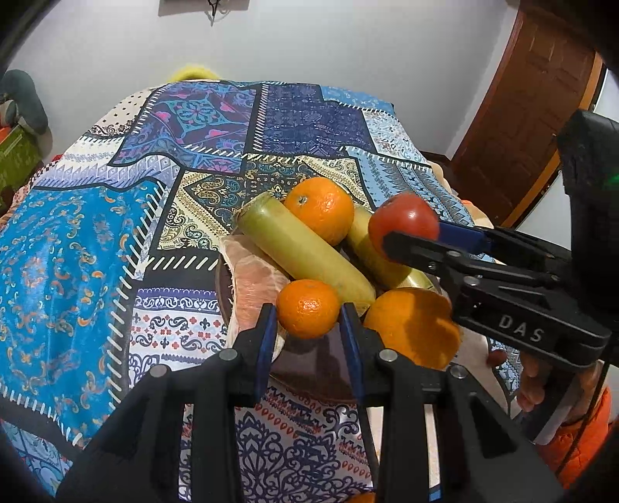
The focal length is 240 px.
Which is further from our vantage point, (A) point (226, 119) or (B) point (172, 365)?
(A) point (226, 119)

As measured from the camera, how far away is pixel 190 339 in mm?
140

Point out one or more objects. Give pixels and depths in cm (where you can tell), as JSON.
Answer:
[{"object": "peeled pinkish fruit", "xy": [253, 282], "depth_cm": 14.8}, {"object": "patchwork cloth", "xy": [96, 252]}, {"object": "wooden door", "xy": [522, 115]}, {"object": "dark round plate", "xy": [309, 371], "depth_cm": 13.8}, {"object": "small mandarin", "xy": [307, 307], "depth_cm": 11.1}, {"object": "red tomato", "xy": [404, 218], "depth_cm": 13.9}]

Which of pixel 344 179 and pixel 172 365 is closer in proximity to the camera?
pixel 172 365

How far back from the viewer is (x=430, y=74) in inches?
44.60

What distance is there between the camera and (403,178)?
0.353 meters

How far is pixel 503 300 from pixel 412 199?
0.097m

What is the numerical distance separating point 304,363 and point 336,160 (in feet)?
0.905

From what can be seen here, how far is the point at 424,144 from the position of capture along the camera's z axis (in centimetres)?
169.9

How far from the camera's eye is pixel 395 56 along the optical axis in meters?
0.994

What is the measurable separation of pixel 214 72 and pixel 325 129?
925 mm

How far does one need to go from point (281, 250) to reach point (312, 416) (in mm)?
114

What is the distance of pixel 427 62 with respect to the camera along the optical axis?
3.462 ft

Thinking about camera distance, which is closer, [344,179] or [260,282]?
[260,282]

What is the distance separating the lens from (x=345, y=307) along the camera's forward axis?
0.114 meters

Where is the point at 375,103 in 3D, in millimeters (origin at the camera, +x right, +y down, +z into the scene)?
(146, -329, 450)

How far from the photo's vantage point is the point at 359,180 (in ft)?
1.034

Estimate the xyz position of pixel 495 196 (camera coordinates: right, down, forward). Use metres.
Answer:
(1.489, -0.424, 1.457)
